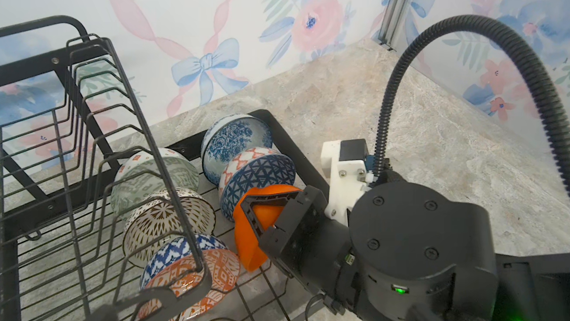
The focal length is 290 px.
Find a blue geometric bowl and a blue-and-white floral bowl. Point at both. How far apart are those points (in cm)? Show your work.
Blue geometric bowl: pixel (257, 176), depth ≈ 37.2 cm
Blue-and-white floral bowl: pixel (234, 141), depth ≈ 43.6 cm
Difference across the image ≈ 5.7 cm
Depth difference = 43.6 − 37.2 = 6.4 cm
Distance = √(difference across the image² + depth difference²) = √(5.7² + 6.4²) = 8.6 cm
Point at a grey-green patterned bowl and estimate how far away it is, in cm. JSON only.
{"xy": [148, 181], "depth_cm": 36.9}
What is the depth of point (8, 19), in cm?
38.0
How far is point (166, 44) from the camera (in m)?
0.511
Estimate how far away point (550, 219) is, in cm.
45.6
